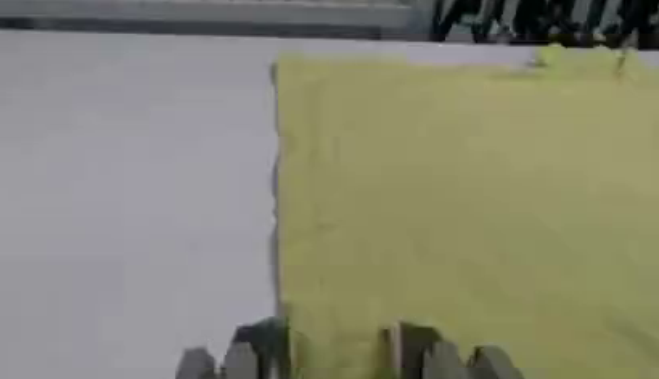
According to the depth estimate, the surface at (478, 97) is 0.503m from the camera.
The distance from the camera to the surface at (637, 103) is 0.522m.
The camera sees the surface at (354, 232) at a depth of 0.302m.
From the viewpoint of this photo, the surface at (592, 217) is 0.337m away.
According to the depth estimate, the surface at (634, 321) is 0.258m from the camera.
